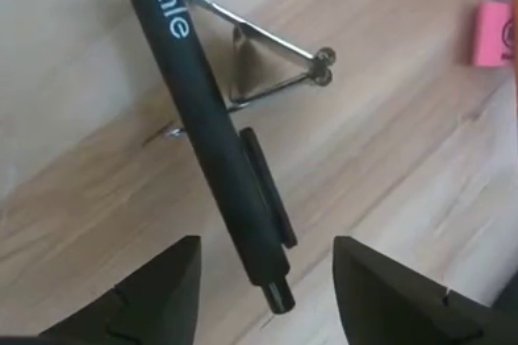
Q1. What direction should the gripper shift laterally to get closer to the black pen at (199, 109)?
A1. Left.

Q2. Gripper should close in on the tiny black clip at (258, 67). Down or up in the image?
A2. Up.

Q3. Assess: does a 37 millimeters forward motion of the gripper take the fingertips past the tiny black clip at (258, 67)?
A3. Yes.

